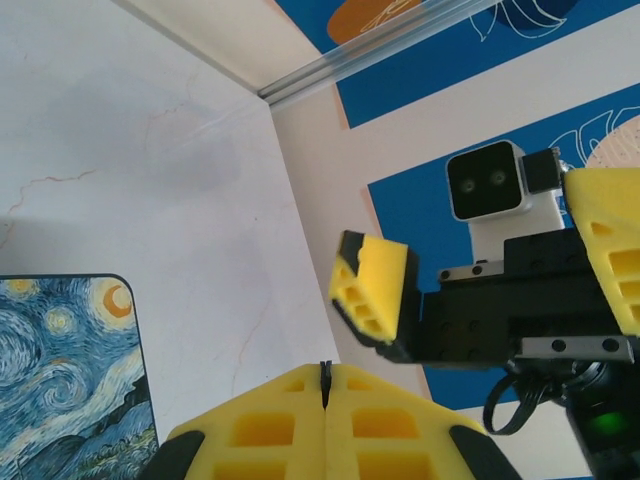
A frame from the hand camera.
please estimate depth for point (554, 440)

60.5 cm, roughly.

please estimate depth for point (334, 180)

75.3 cm, roughly.

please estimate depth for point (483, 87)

65.9 cm, roughly.

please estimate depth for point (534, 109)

63.0 cm, roughly.

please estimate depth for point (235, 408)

7.0 cm, roughly.

